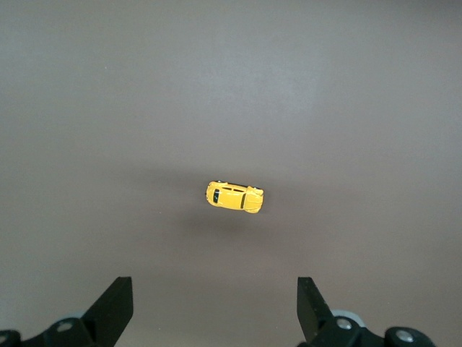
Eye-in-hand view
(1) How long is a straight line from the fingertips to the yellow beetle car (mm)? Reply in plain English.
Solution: About 340 mm.
